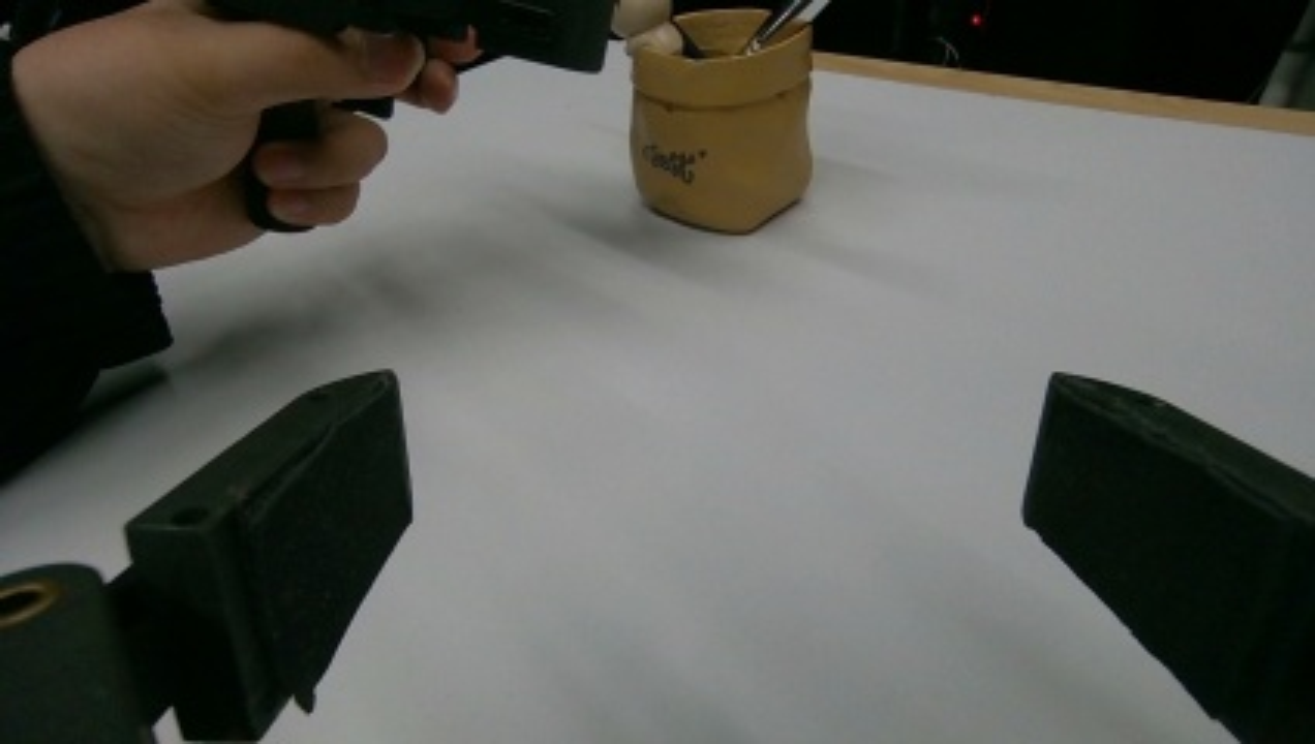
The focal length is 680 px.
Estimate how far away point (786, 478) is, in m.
0.194
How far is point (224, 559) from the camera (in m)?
0.058
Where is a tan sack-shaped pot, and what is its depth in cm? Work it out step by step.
Position in the image: (717, 113)
Edges: (634, 120), (804, 120)
Apparent size = 804 − 634 = 170 px
Real size ≈ 7.4 cm
Distance from the camera = focal length × real size / apparent size = 680 × 7.4 / 170 = 29.6 cm
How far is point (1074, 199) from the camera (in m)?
0.294
